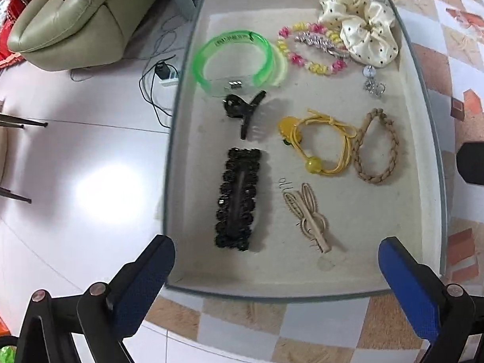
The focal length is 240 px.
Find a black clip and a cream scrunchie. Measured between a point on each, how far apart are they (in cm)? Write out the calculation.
Black clip: at (236, 108), depth ~ 19.3 cm
Cream scrunchie: at (363, 20), depth ~ 20.2 cm
Gap in the image plane ~ 15.6 cm
Depth gap = 20.2 - 19.3 = 0.9 cm
Total distance = sqrt(gap in the image plane**2 + depth gap**2) = sqrt(15.6**2 + 0.9**2) = 15.6 cm
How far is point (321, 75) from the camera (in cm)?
21.3
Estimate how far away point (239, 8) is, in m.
0.239
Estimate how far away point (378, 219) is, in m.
0.182
